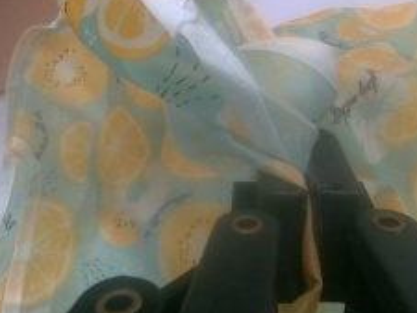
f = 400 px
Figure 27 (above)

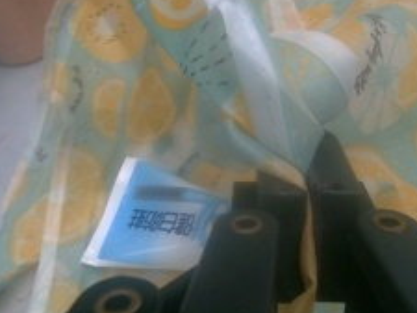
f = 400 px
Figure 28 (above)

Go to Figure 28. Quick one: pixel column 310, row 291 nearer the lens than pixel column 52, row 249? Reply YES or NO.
YES
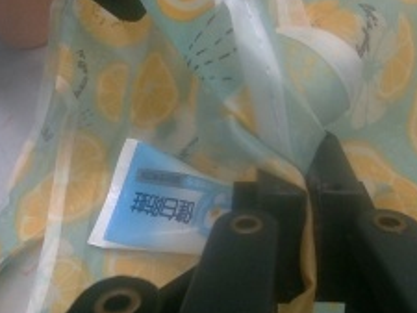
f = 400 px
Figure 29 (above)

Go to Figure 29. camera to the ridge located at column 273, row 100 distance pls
96 millimetres
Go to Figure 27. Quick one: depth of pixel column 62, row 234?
192 millimetres
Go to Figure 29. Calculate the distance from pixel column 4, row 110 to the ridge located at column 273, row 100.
254 millimetres
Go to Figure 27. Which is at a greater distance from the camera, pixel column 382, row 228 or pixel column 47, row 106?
Pixel column 47, row 106
